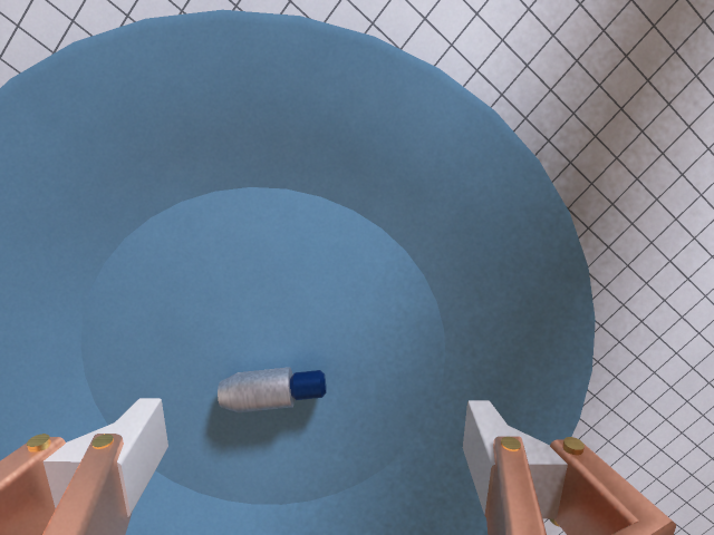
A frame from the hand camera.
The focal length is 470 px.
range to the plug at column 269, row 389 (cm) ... 19
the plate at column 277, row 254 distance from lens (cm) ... 18
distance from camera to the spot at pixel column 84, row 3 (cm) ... 15
